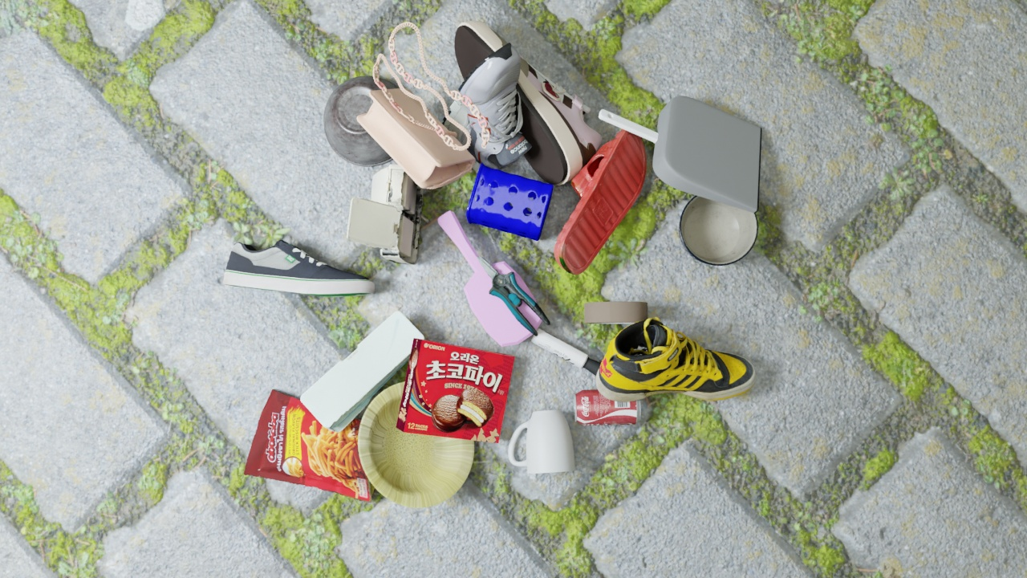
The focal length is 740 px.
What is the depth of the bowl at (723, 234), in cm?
111.7
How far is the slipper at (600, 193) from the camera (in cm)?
111.0
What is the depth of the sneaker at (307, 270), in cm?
112.8
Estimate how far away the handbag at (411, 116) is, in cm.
103.3
